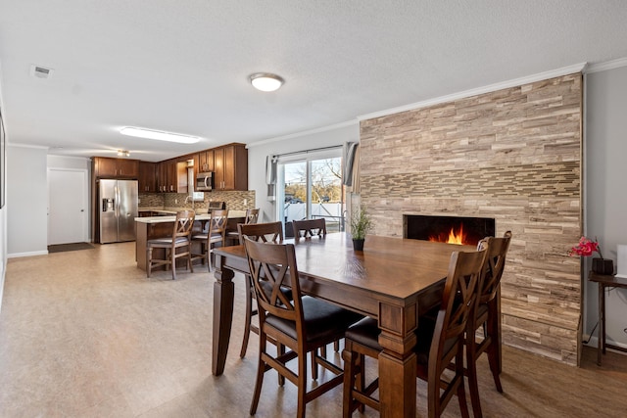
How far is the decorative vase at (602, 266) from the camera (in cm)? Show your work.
Edge pixels: (591, 266), (614, 266)
Actual size ≈ 17.9 cm
Size in the image = 614 - 591 = 23 px
Focal length ≈ 310 px
Depth = focal length · actual size / size in the image = 310 · 17.9 / 23 = 241.3 cm
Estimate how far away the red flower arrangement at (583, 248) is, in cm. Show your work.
Edge pixels: (568, 251), (601, 252)
Actual size ≈ 24.8 cm
Size in the image = √((601 - 568)² + (252 - 251)²) = 33 px
Depth = focal length · actual size / size in the image = 310 · 24.8 / 33 = 233.0 cm
